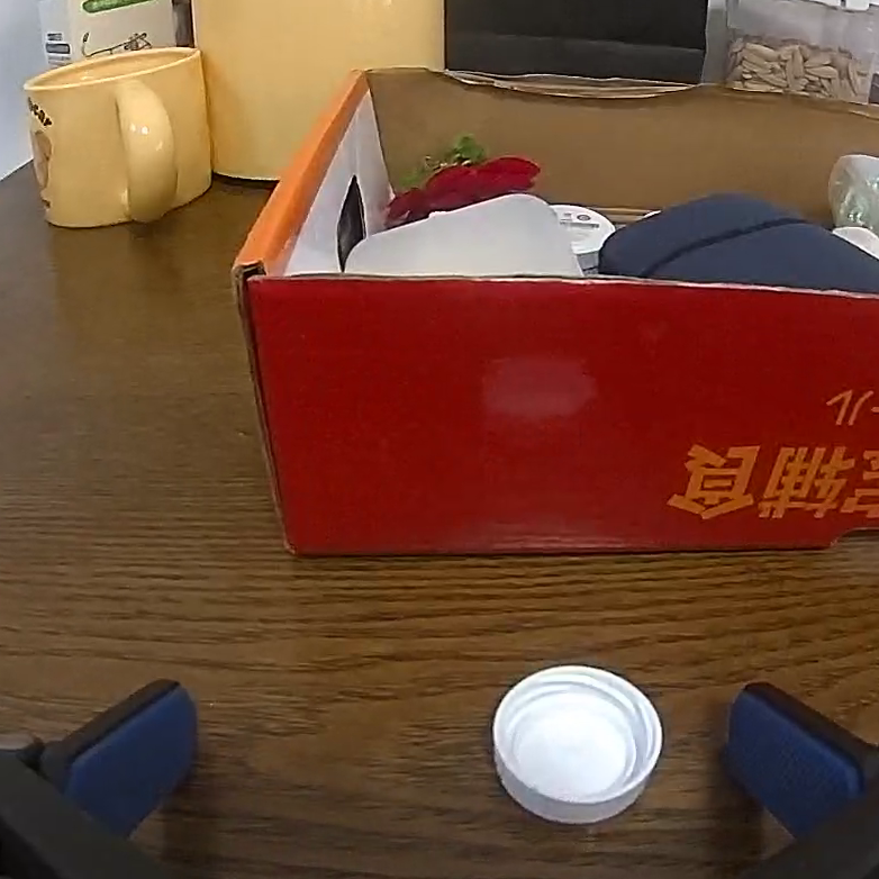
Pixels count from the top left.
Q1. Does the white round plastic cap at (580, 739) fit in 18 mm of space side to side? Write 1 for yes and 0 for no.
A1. 0

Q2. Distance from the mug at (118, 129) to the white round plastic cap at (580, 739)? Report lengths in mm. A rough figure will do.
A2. 346 mm

